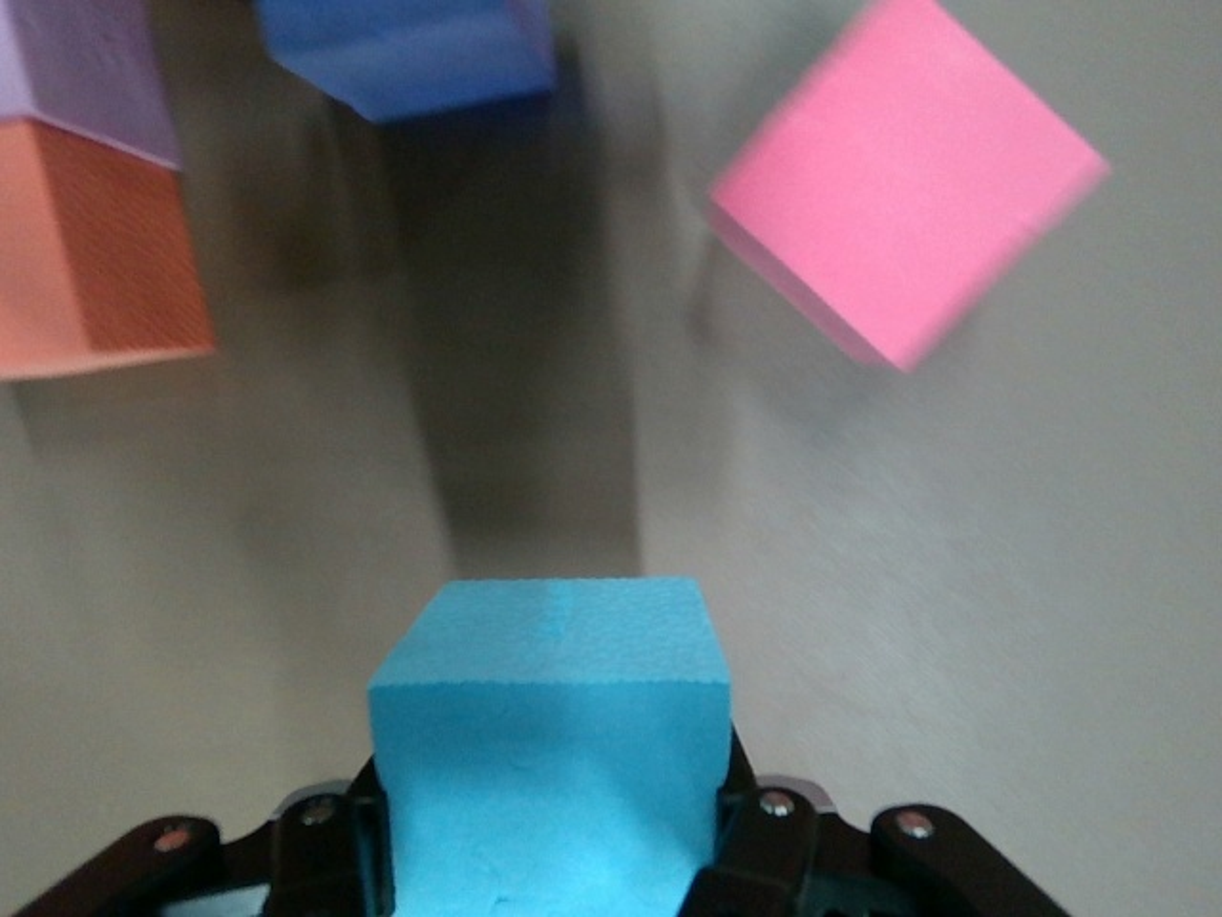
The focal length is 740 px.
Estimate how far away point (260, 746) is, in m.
0.28
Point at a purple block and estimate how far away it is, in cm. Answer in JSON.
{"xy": [79, 62], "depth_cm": 19.8}
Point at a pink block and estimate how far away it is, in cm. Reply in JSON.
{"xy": [909, 170], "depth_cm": 16.0}
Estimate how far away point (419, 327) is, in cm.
24.0
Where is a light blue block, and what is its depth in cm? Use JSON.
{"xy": [548, 715], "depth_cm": 11.9}
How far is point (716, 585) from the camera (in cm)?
24.5
